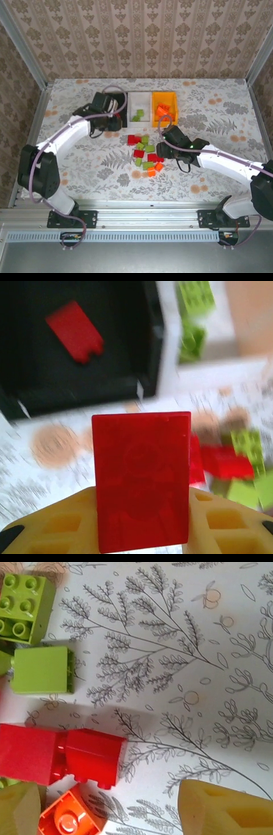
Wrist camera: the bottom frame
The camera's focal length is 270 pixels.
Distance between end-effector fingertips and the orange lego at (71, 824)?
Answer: 90 millimeters away.
